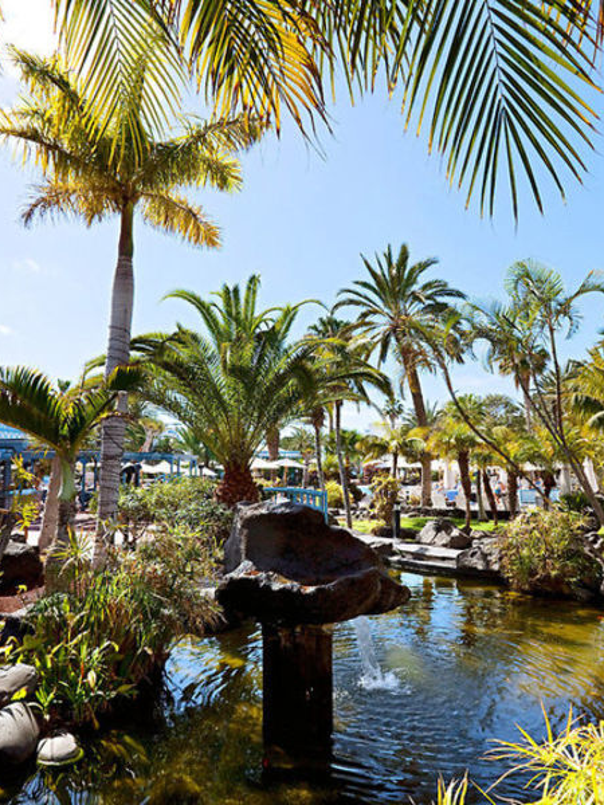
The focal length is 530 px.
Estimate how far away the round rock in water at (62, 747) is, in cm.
425.4
